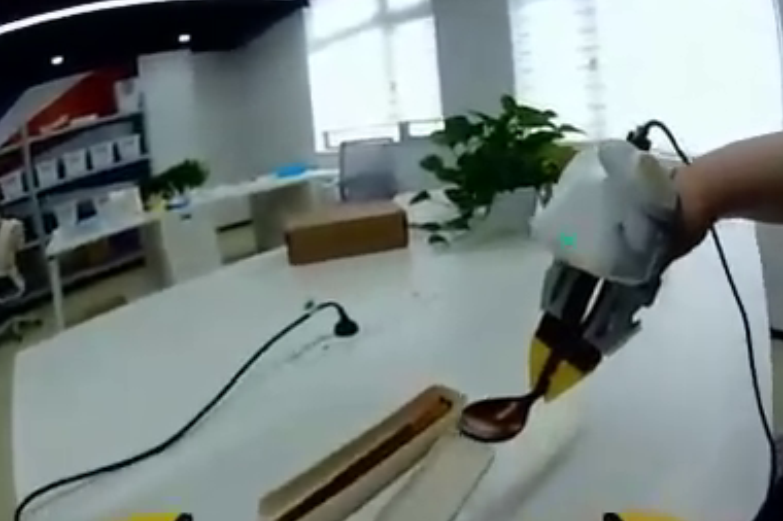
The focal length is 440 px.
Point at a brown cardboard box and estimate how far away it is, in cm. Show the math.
Location: (357, 227)
Opposite edges: (285, 240), (407, 220)
Apparent size = sqrt((407 - 285)^2 + (240 - 220)^2) = 124 px
Physical size: about 29.7 cm
Distance = focal length * physical size / apparent size = 440 * 29.7 / 124 = 105.4 cm
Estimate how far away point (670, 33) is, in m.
1.77
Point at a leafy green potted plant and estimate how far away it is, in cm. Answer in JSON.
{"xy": [507, 155], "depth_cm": 102.9}
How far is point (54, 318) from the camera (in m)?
3.04
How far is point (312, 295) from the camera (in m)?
0.82
